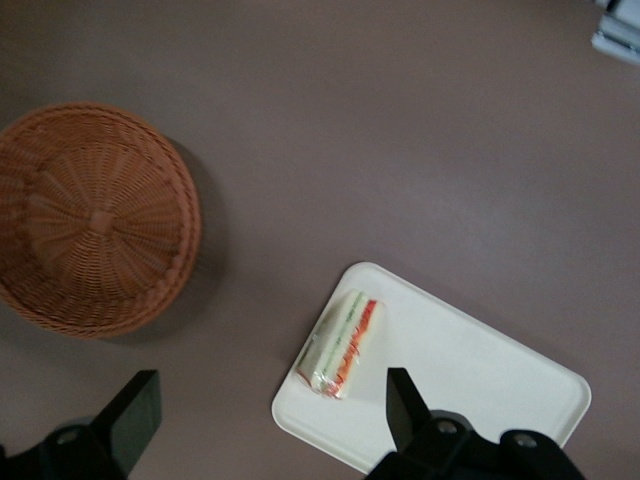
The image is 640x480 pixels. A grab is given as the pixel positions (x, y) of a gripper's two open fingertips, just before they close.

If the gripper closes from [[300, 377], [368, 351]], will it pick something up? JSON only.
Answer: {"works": false, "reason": "slips"}

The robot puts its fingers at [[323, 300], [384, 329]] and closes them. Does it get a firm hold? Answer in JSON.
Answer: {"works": false, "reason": "slips"}

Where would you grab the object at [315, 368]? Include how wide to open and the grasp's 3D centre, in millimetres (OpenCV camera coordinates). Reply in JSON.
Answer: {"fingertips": [[304, 343], [369, 377]], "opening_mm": 88, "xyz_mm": [18, 140, 472]}

